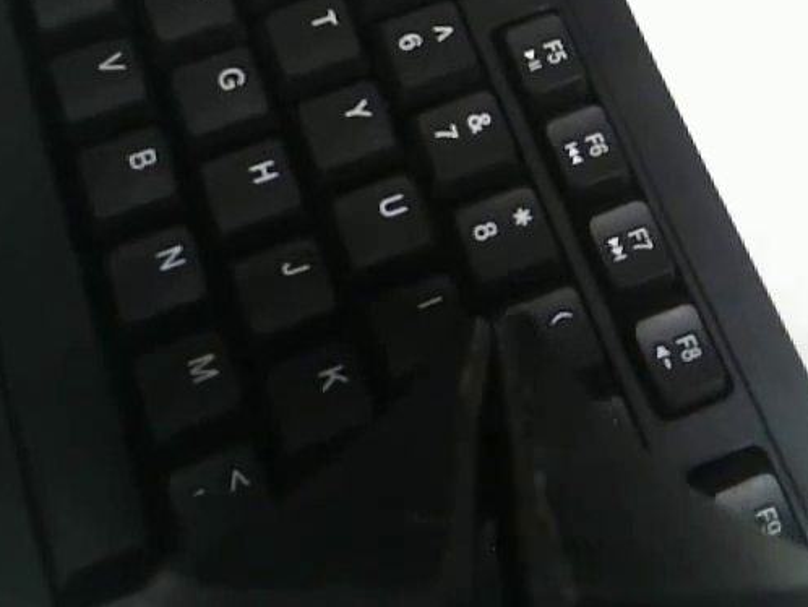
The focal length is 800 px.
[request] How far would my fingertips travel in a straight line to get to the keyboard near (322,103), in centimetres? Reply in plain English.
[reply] Measured at the fingertips, my distance to the keyboard near (322,103) is 6.1 centimetres.
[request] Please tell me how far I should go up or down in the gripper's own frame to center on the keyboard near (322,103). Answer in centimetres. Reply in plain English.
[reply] For the arm to point straight at the keyboard near (322,103), its up/down shift in the gripper's frame is 3.9 centimetres up.
